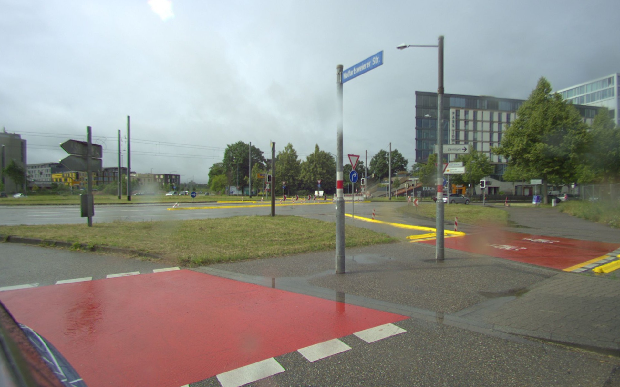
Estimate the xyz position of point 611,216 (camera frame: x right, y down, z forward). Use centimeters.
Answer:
(1321, 101, 1388)

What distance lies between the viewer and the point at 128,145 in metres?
33.8

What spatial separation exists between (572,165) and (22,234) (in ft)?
164

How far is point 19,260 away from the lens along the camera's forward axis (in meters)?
6.67

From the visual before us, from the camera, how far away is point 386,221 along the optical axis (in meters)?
15.7

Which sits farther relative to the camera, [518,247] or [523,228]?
[523,228]

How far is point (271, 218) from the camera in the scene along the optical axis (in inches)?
559

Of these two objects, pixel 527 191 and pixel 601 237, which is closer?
pixel 601 237

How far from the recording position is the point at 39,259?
675cm

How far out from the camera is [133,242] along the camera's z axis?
792 centimetres

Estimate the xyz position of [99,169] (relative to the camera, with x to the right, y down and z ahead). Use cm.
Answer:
(-743, -80, 1166)

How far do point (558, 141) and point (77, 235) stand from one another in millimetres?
45454

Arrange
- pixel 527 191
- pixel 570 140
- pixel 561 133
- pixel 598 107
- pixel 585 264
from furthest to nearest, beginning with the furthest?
pixel 527 191
pixel 598 107
pixel 561 133
pixel 570 140
pixel 585 264

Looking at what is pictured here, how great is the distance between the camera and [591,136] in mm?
33880

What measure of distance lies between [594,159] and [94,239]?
5425 cm

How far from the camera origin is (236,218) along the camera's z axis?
14806mm

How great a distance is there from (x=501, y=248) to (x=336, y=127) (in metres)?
5.47

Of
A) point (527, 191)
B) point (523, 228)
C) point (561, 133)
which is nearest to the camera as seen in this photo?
point (523, 228)

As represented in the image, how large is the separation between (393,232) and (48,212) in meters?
19.9

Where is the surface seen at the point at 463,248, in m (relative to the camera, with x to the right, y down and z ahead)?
(5.44, 1.87, 11.07)

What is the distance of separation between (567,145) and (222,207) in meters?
36.3

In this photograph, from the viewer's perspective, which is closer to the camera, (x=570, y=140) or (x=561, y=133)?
(x=570, y=140)

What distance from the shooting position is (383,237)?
9.13m
